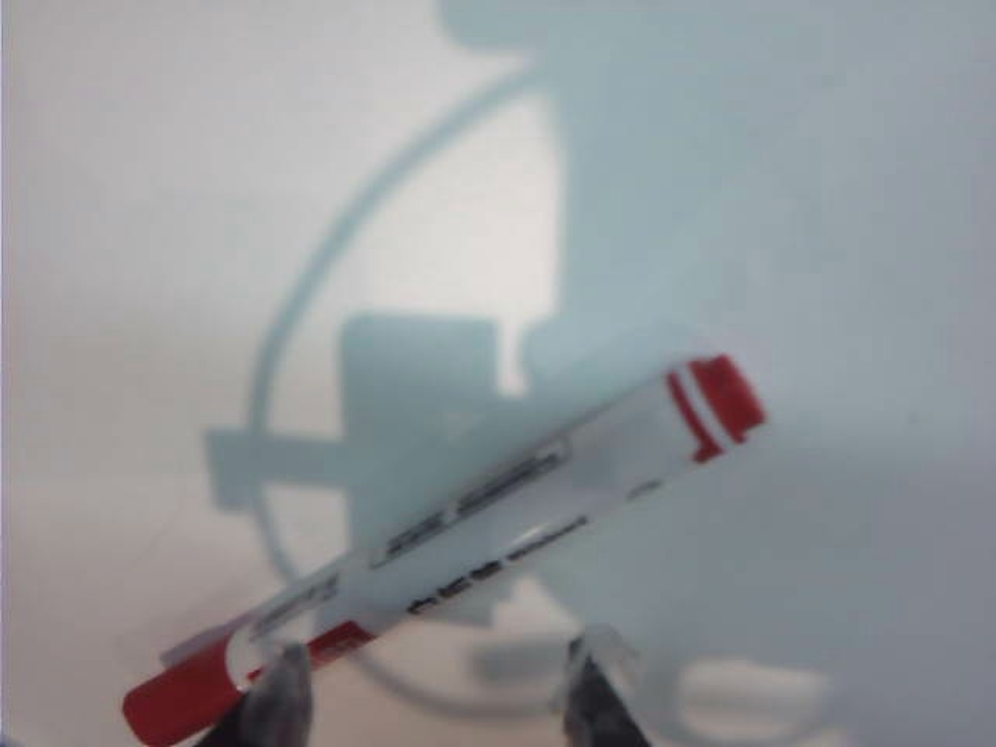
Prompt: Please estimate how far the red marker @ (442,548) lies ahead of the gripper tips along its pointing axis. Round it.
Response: 0.03 m

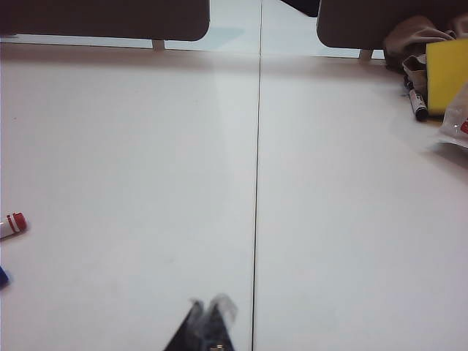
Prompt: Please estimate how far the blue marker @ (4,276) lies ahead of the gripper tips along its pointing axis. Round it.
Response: 0.09 m

